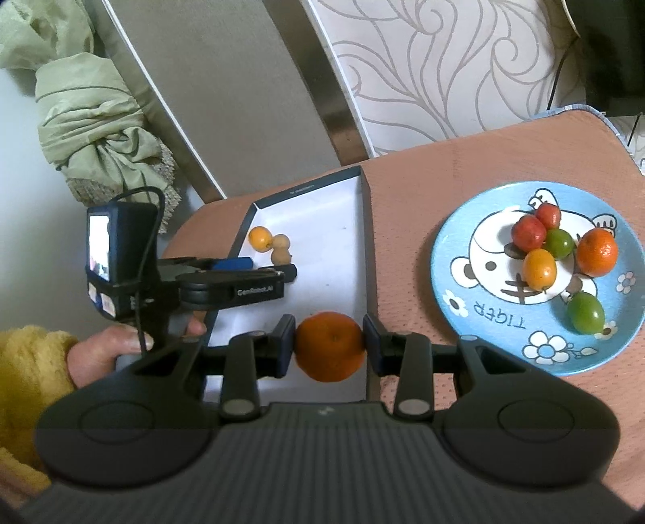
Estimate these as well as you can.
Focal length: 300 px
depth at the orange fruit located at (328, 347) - 11.9 centimetres
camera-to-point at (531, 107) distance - 44.3 centimetres
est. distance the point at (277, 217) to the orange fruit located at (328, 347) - 34.1 centimetres
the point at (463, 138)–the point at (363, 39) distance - 24.2 centimetres
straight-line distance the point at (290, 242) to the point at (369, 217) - 11.5 centimetres
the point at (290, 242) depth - 39.0 centimetres
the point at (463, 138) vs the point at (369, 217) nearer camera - the point at (369, 217)
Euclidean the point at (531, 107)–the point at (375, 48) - 32.8 centimetres
